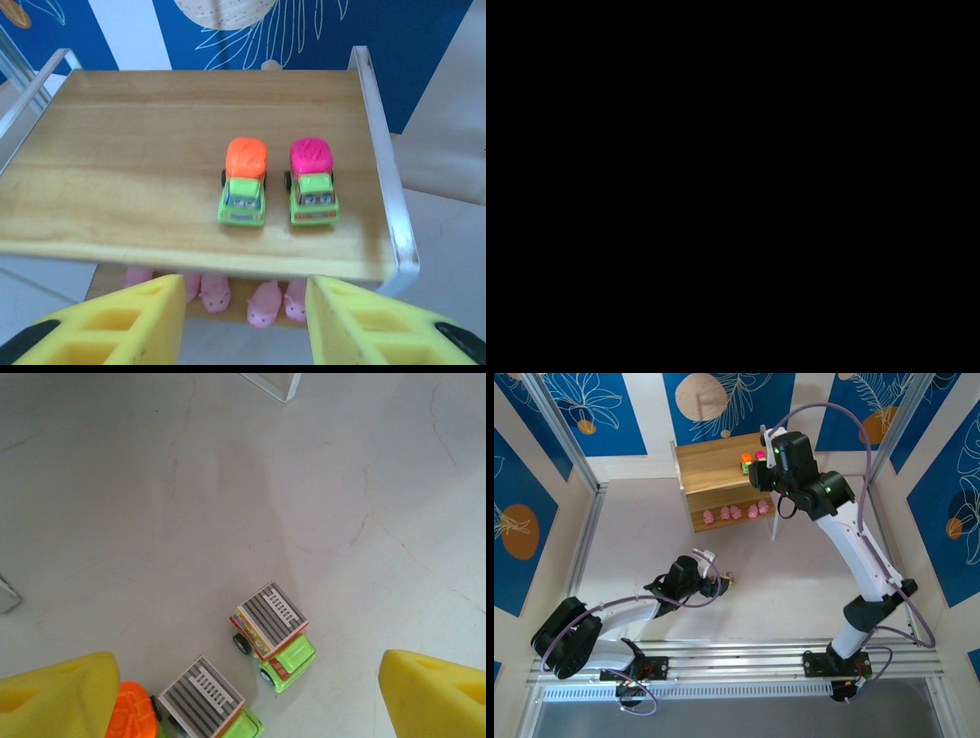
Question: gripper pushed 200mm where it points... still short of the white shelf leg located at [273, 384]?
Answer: yes

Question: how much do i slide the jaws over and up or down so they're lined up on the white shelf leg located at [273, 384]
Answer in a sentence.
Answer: The in-plane displacement between the gripper axis and the white shelf leg located at [273, 384] amounts to 27mm right and 98mm up.

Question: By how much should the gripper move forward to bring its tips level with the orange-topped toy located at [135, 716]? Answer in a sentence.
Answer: Depth-wise, along the approach, the orange-topped toy located at [135, 716] lies in front of the fingers by 11mm.

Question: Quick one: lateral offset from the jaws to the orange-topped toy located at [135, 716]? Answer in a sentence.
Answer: Laterally, the orange-topped toy located at [135, 716] lies away from the gripper tips by 46mm left.

